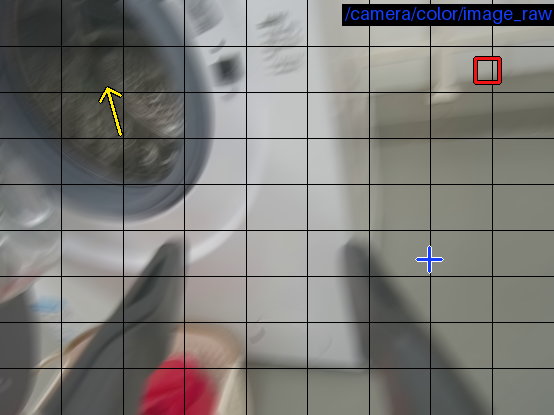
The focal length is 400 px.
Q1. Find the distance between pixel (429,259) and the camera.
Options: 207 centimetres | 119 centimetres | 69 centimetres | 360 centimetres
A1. 69 centimetres

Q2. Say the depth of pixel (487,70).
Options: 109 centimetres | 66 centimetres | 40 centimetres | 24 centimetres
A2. 109 centimetres

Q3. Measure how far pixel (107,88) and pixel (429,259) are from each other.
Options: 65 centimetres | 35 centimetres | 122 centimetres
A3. 65 centimetres

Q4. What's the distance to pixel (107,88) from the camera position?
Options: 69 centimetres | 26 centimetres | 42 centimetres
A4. 69 centimetres

